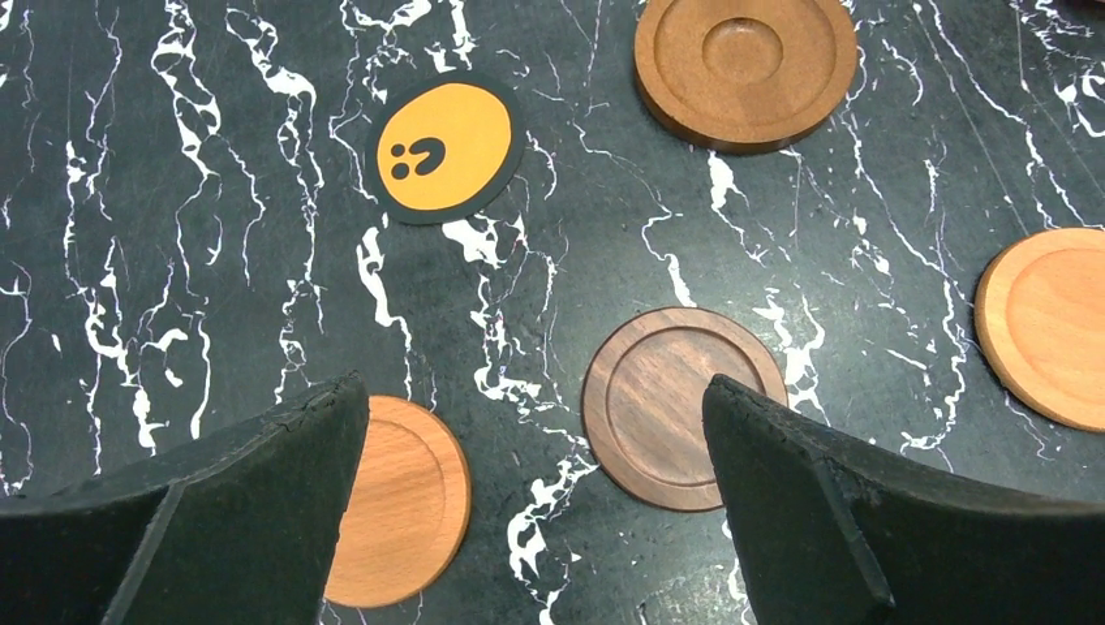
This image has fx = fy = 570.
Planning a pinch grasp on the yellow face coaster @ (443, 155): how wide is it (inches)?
Something like 3.4 in.
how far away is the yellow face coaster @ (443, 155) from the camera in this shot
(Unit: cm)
Maybe 29.0 cm.
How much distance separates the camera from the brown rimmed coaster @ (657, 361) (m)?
0.252 m.
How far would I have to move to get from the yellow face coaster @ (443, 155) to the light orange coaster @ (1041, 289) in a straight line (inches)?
About 11.2 in, straight-line.
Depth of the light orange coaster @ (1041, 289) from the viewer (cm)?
Depth: 24.6 cm.
